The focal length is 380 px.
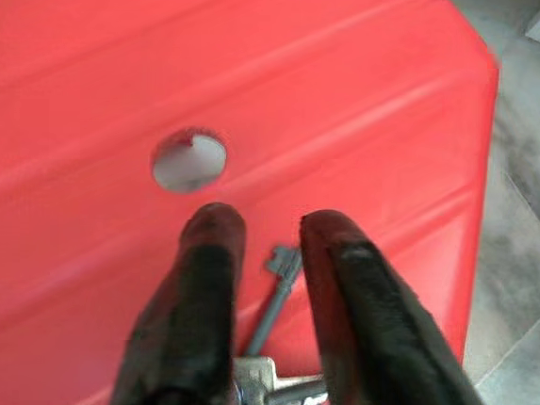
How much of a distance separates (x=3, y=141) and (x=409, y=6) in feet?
0.659

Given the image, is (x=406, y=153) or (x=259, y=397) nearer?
(x=259, y=397)

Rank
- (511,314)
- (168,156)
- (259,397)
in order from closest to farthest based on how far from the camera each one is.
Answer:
(259,397)
(168,156)
(511,314)

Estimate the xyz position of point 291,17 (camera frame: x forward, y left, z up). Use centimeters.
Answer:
(18.6, -1.0, 9.1)

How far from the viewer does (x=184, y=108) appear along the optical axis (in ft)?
0.559

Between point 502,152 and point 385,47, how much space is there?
0.599 metres

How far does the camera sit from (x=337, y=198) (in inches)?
6.44

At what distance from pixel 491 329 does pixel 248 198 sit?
1.910 feet

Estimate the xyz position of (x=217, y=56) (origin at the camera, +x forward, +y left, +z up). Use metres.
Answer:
(0.178, 0.025, 0.069)

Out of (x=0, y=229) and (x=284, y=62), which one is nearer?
(x=0, y=229)

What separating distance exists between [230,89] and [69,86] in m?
0.073

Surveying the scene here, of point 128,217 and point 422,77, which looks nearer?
point 128,217

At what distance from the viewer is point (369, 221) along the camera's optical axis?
0.162 metres

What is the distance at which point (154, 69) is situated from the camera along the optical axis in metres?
0.174

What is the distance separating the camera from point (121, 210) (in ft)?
0.510

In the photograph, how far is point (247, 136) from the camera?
16.9 cm

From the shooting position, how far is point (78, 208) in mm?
154

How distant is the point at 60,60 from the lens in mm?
172

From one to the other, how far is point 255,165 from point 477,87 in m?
0.112

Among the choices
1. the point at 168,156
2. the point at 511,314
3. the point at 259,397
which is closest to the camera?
the point at 259,397

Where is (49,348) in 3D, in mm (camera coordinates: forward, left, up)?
(140, 83, -54)

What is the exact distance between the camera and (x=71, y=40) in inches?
6.90

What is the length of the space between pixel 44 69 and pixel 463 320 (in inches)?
8.39
